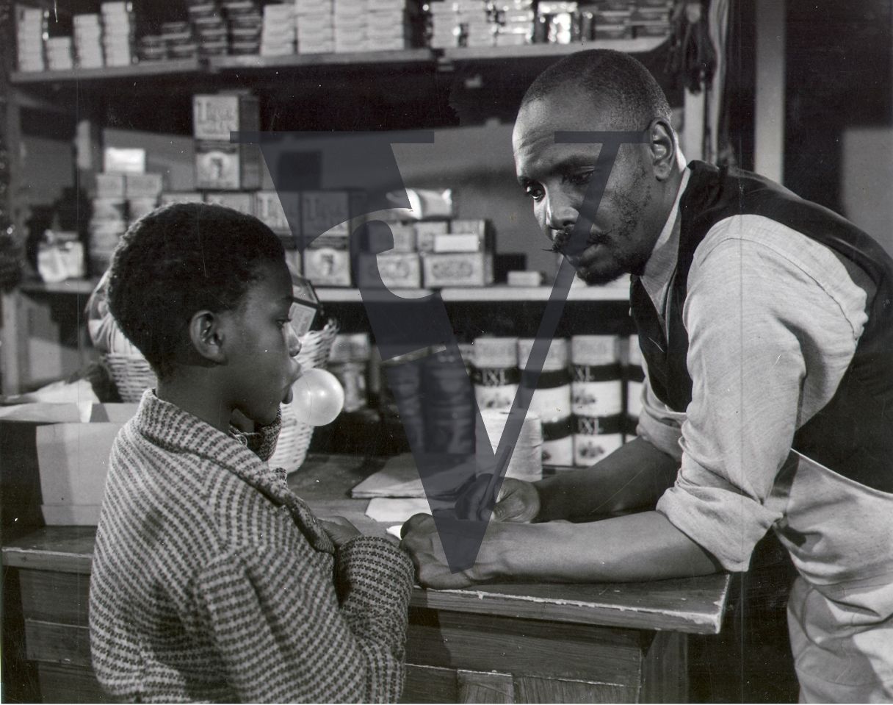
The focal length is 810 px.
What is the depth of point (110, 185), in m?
2.099
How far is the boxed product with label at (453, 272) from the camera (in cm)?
191.0
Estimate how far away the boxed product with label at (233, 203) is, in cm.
197.7
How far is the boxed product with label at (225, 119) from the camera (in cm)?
197.8
